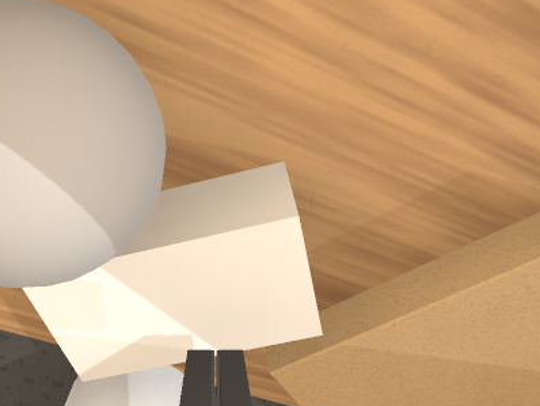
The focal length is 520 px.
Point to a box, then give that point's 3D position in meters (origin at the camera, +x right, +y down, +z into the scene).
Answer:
[483,380], at (0.082, 0.069, 0.206)

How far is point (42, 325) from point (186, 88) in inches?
4.41

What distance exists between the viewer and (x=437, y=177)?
0.178 metres

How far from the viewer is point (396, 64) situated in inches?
6.17

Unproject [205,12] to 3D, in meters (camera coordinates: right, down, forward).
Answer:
(-0.018, -0.050, 0.143)

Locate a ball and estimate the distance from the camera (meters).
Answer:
(11, 140), 0.090 meters

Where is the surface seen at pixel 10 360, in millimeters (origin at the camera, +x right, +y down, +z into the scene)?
(-108, 65, 204)

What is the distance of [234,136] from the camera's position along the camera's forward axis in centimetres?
16.2

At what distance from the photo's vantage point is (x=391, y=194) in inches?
7.09

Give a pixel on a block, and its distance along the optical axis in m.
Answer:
(191, 280), 0.150 m

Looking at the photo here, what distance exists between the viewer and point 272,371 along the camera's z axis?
0.193m

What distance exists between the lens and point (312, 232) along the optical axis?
7.29 inches

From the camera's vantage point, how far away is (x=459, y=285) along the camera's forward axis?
182 mm

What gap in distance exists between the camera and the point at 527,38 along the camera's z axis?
0.157 m
